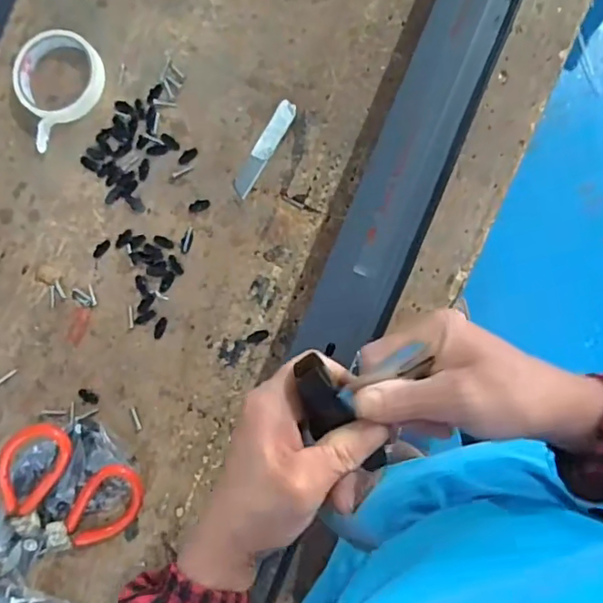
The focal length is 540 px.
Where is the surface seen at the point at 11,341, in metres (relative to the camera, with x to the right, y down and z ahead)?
(-0.301, 0.041, 0.556)

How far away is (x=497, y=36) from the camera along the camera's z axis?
496 millimetres

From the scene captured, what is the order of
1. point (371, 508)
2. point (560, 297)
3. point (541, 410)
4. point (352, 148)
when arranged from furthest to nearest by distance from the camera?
point (560, 297) > point (352, 148) > point (371, 508) > point (541, 410)

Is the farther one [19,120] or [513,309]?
[513,309]

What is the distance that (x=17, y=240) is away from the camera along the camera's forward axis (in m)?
0.562

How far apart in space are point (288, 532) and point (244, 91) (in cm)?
42.6

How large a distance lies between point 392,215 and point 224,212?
176 millimetres

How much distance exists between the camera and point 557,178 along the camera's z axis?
1448 millimetres

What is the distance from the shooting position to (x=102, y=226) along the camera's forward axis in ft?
1.808

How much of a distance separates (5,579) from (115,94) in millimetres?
500

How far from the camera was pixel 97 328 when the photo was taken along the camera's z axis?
0.545m

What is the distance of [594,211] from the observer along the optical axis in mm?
1416

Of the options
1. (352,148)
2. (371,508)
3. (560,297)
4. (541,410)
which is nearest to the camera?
(541,410)

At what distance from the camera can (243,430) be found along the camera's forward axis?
30.3 centimetres

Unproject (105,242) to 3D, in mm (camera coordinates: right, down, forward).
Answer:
(-202, -61, 552)

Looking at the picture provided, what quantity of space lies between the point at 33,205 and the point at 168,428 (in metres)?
0.276

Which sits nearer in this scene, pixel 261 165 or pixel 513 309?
pixel 261 165

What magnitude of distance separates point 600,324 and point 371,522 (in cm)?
137.9

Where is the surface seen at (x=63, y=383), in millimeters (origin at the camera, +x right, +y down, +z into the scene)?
(-244, 84, 548)

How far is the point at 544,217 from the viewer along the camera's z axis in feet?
5.021

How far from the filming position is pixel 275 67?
1.771 feet

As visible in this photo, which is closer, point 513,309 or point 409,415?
point 409,415

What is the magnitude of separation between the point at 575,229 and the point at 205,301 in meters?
1.281
